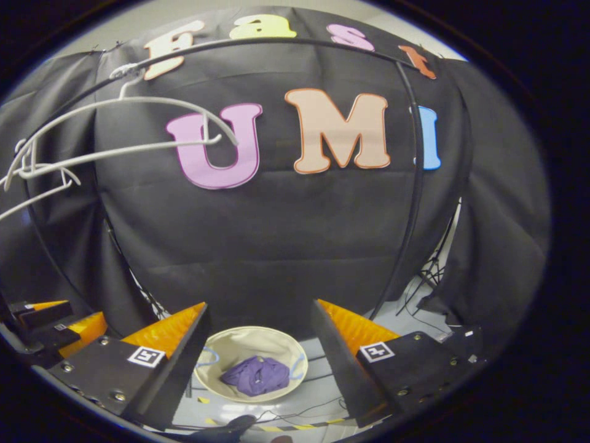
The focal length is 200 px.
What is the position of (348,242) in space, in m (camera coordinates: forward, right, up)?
(0.698, 0.199, -0.086)

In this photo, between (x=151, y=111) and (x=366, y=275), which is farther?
(x=366, y=275)

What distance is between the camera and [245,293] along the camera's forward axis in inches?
28.66

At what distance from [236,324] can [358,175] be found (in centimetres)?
90.9

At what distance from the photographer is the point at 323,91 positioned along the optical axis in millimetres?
480

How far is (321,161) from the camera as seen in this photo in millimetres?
567

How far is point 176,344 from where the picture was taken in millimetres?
74

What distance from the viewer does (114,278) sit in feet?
1.490

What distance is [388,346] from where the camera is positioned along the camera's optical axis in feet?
0.238

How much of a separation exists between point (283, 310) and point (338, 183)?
25.30 inches

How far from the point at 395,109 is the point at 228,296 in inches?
41.66

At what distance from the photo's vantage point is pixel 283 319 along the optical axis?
2.716ft

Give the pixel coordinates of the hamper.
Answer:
(251,338)

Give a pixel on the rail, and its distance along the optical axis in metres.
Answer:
[416,184], 0.307 metres

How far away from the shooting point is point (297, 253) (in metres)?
0.686

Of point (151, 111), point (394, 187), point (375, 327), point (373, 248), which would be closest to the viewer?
point (375, 327)

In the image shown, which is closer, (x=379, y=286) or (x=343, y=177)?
(x=343, y=177)

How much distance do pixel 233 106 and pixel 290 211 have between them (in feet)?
1.376

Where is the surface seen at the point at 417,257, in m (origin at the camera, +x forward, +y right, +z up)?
(0.797, 0.600, -0.184)
